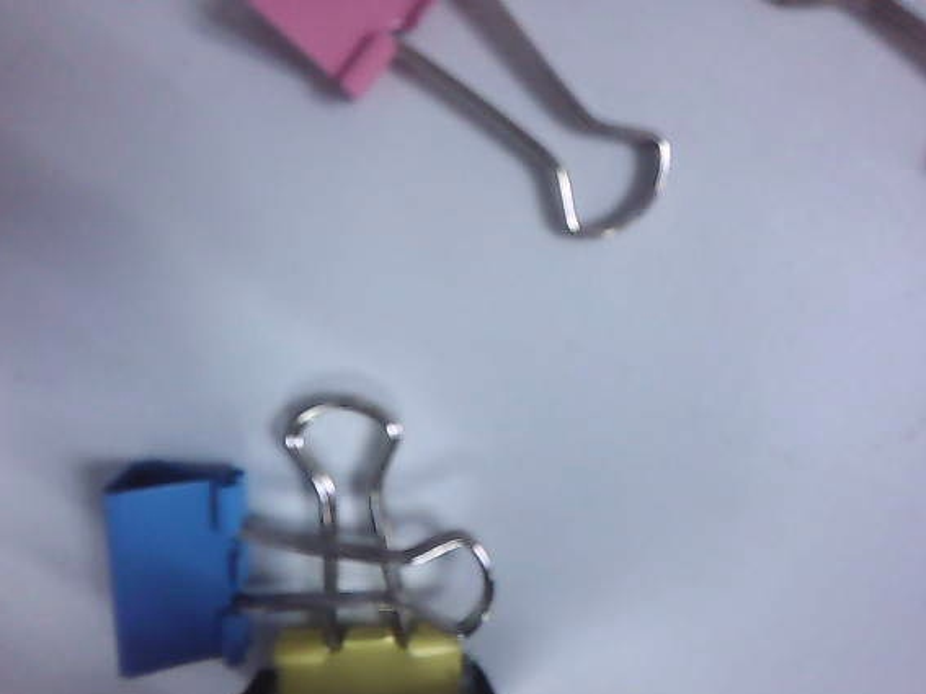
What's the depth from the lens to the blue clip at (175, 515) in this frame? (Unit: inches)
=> About 3.6in.
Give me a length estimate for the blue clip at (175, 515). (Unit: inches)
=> About 1.0in.
